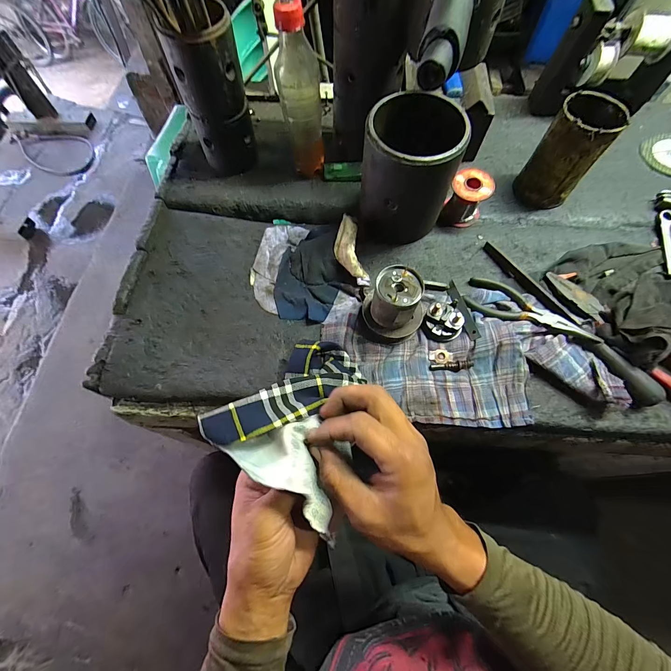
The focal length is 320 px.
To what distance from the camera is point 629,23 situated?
1.444 feet

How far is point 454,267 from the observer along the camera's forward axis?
42.9cm

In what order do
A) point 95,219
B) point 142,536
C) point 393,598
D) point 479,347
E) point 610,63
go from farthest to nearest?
point 95,219, point 142,536, point 610,63, point 393,598, point 479,347

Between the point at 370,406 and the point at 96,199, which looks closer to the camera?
the point at 370,406

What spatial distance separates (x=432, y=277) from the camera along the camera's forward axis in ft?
1.399

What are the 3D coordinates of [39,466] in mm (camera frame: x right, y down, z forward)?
(-1050, 467, 1119)

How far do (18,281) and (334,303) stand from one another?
7.633 feet

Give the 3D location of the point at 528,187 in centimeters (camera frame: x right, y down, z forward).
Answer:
(27.9, -21.4, 45.5)

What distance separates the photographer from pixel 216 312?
1.348 feet

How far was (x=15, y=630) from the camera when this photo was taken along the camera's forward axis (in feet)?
3.086

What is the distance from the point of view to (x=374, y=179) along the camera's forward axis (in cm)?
36.1

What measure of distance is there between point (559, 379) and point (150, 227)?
1.827ft

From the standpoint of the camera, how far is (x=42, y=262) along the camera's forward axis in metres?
1.836

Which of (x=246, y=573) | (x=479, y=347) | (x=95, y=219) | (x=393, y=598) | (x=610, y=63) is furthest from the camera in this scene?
(x=95, y=219)

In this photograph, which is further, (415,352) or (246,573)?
(415,352)

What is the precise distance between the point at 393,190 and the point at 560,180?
0.799ft

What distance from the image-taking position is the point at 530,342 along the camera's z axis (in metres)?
0.371

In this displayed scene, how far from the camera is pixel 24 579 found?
1.000 m

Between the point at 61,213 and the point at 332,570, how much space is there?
2.649 m

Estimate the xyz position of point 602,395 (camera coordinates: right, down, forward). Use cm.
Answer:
(27.7, 6.2, 32.7)

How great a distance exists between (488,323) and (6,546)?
62.51 inches

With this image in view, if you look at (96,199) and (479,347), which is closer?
(479,347)

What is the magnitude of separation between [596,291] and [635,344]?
0.095 m
